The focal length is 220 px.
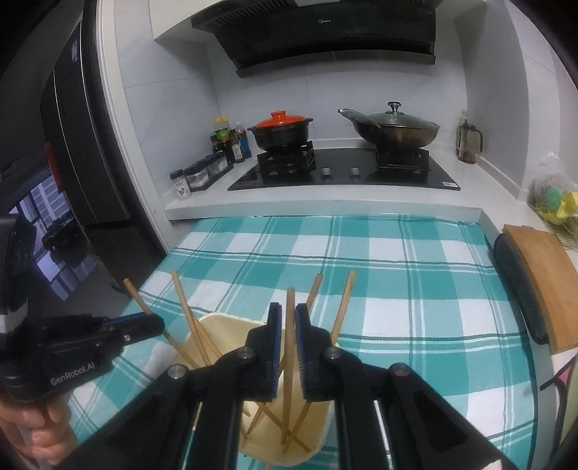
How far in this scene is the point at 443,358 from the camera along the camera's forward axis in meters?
0.236

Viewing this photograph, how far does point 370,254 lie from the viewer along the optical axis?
439mm

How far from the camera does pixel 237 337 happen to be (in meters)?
0.236

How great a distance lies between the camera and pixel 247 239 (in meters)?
0.565

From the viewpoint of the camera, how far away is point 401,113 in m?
0.579

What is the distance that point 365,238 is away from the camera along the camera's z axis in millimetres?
482

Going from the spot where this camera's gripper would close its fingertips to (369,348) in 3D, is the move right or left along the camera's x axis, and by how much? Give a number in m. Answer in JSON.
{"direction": "right", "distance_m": 0.123}

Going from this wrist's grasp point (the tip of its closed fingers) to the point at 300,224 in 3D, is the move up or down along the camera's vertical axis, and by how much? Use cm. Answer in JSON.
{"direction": "up", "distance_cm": 10.3}

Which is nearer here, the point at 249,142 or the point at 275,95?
the point at 275,95

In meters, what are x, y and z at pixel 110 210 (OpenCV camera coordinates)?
(-0.812, -0.184, 0.788)

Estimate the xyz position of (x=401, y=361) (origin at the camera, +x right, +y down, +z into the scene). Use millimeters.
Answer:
(166, 159, 256)

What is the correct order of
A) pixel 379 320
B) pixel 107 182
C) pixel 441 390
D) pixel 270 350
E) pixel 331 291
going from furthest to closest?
pixel 107 182 → pixel 331 291 → pixel 379 320 → pixel 441 390 → pixel 270 350

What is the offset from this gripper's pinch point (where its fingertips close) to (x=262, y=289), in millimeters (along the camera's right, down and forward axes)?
(-45, 39, 295)

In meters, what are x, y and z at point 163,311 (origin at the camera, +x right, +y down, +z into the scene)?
(-0.263, 0.132, 0.417)

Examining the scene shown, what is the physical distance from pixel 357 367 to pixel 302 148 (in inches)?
32.78

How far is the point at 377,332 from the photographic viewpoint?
30.5 centimetres

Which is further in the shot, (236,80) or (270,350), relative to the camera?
(236,80)

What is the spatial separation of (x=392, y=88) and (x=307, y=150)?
525mm

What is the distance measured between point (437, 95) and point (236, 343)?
116.9 cm

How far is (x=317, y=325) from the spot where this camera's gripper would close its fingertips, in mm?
232

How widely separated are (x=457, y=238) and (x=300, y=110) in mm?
877

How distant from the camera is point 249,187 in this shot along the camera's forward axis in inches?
27.67

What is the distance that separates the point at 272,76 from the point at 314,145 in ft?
1.350

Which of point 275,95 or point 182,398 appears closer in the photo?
point 182,398

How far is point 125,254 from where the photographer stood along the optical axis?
97.1 cm

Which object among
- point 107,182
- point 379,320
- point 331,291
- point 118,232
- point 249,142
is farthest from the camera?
point 249,142

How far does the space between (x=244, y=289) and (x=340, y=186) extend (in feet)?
1.265
